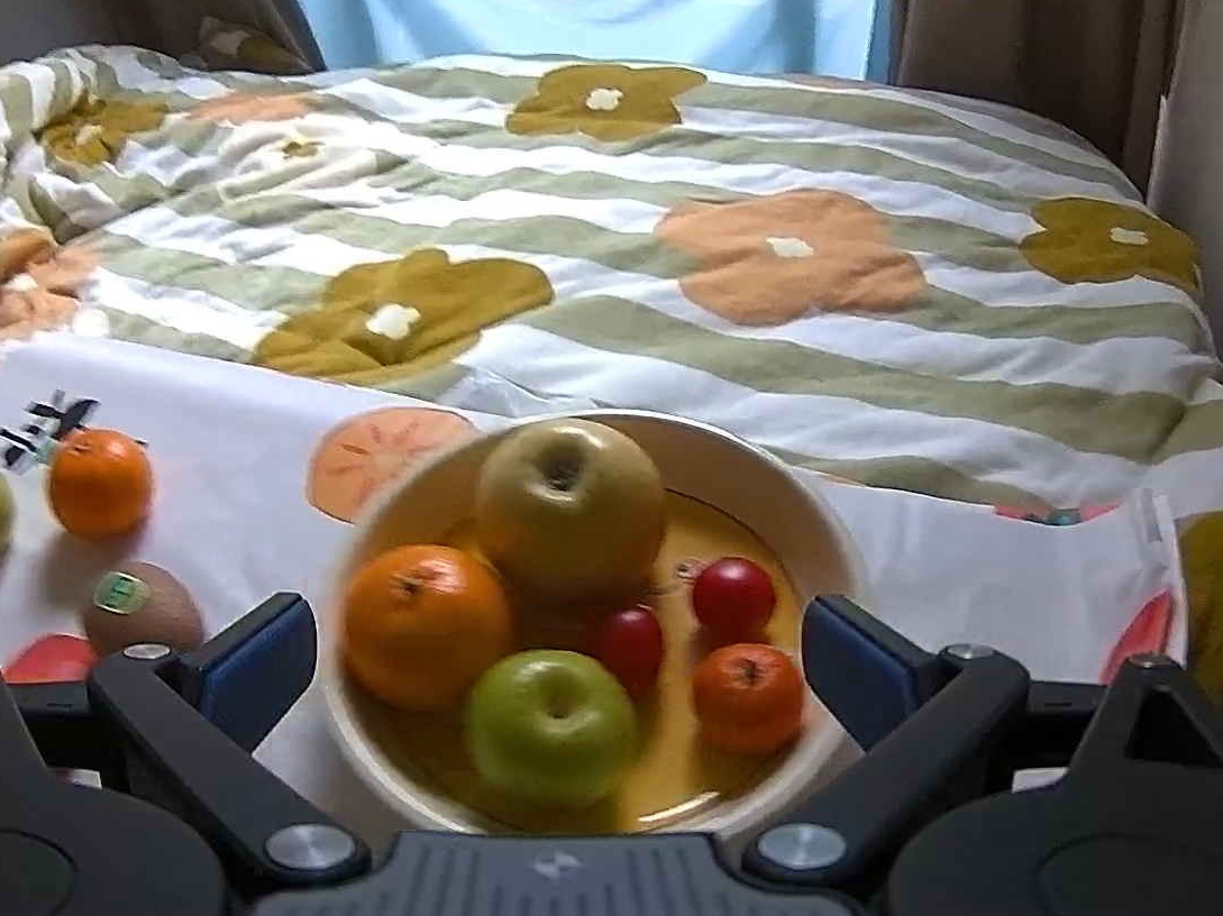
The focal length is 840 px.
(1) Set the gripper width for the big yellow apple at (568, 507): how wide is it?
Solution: about 7.1cm
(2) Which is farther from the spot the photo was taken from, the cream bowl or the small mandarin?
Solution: the cream bowl
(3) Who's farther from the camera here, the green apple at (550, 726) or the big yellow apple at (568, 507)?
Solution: the big yellow apple
